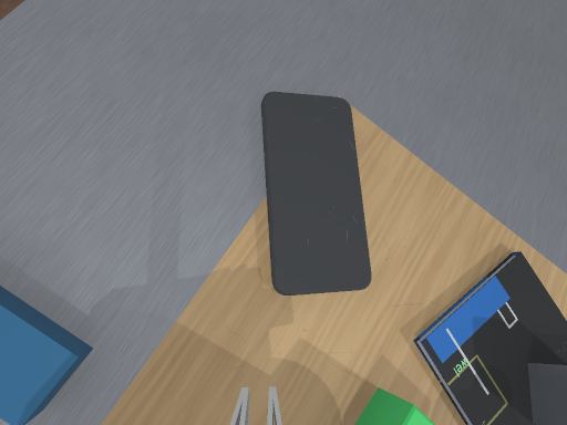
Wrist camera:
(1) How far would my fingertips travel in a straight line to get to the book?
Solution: 21.5 cm
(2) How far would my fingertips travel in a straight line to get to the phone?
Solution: 14.6 cm
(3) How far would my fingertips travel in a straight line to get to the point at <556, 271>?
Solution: 30.3 cm
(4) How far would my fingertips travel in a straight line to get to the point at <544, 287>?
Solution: 27.1 cm
